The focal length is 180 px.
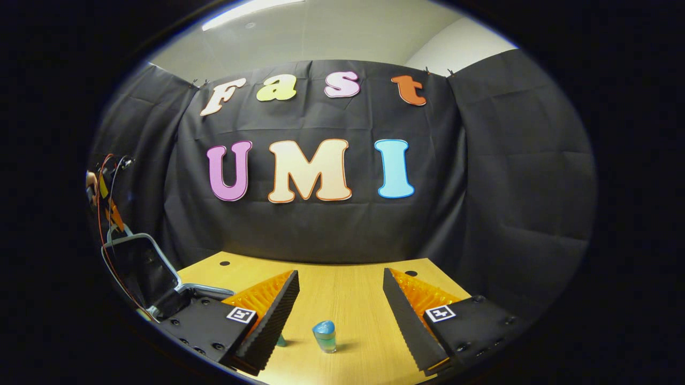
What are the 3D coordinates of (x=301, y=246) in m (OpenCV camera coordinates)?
(-0.186, 0.251, 0.743)

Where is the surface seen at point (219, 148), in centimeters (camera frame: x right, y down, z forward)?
(-66.3, -30.2, 73.0)

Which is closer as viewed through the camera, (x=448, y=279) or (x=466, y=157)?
(x=448, y=279)

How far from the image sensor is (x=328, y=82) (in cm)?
80.2

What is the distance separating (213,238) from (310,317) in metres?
0.733

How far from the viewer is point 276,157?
29.54 inches

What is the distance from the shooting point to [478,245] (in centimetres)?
67.1

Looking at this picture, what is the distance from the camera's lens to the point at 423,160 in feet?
2.553

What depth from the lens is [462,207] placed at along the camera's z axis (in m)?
0.799

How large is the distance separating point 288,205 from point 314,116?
1.691 ft

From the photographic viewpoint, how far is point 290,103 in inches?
30.54

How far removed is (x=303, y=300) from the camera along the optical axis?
46.6cm

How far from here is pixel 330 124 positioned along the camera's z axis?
2.565 feet

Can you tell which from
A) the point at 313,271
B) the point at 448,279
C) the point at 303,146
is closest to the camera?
the point at 448,279

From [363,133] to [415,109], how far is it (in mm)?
377

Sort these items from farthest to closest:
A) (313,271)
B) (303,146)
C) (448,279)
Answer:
(303,146), (313,271), (448,279)

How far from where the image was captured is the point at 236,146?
28.58 inches

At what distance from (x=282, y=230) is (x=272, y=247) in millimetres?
115

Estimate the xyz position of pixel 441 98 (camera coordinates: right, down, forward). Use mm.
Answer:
(650, -736, 808)

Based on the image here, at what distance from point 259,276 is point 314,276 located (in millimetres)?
230

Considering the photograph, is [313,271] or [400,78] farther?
[400,78]

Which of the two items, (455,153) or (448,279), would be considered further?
(455,153)

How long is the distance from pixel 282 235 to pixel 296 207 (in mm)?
162
